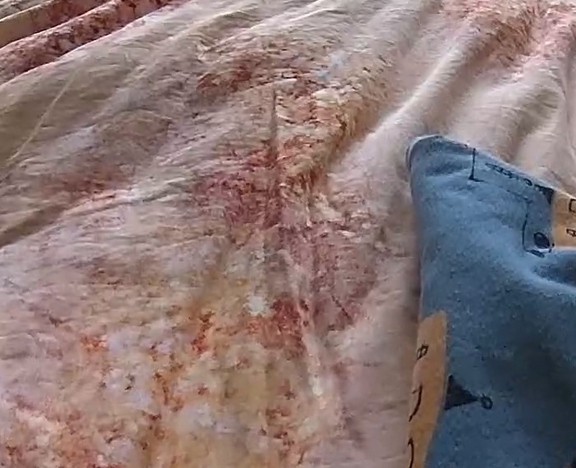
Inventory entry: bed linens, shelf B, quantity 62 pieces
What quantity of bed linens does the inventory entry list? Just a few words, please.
62 pieces
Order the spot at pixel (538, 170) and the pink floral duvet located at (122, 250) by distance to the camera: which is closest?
The pink floral duvet located at (122, 250).
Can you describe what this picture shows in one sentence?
A blue fabric item with tan patches and black markings lies at the right on a wrinkled, pale pink cloth with blotchy red, orange and yellow patterning.
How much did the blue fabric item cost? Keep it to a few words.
Can't tell from the photo.
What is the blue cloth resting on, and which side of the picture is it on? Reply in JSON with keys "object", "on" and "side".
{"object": "blue cloth", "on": "patterned fabric", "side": "right"}
